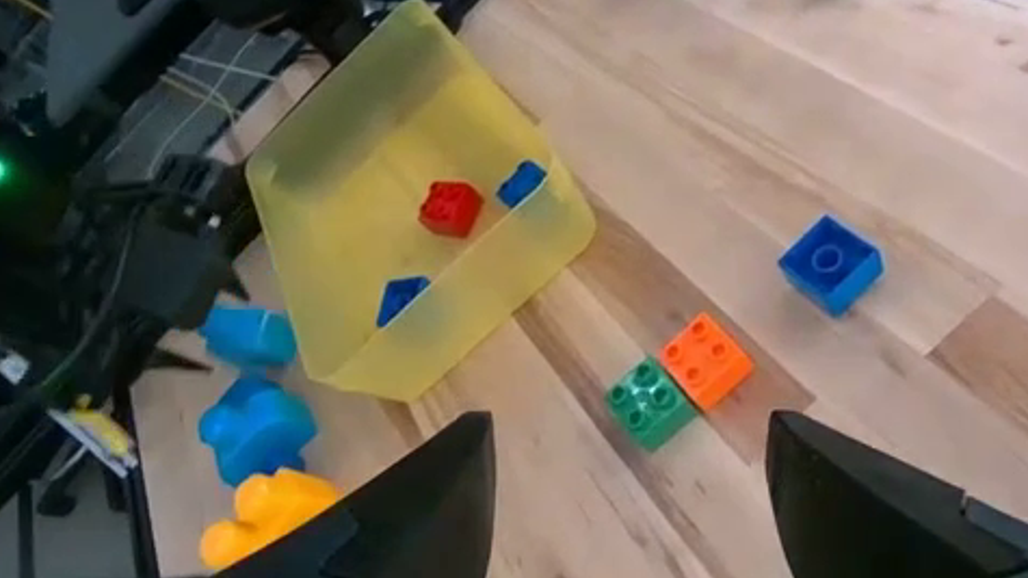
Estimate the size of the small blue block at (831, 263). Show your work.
Real span ≈ 3.7 cm
Edge pixels: (803, 235), (861, 293)
Apparent span = sqrt((861 - 803)^2 + (293 - 235)^2) = 82 px
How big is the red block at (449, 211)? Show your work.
Real span ≈ 3.8 cm
Edge pixels: (439, 232), (464, 182)
Apparent span = sqrt((464 - 439)^2 + (232 - 182)^2) = 56 px
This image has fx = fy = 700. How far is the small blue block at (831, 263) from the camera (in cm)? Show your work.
Distance = focal length * real span / apparent span = 700 * 3.7 / 82 = 31.6 cm
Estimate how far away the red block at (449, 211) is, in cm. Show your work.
Distance = focal length * real span / apparent span = 700 * 3.8 / 56 = 47.5 cm
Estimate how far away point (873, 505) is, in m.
0.07
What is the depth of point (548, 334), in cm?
40.9
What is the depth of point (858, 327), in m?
0.32
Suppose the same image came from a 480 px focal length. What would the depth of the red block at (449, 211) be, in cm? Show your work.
Distance = focal length * real span / apparent span = 480 * 3.8 / 56 = 32.6 cm
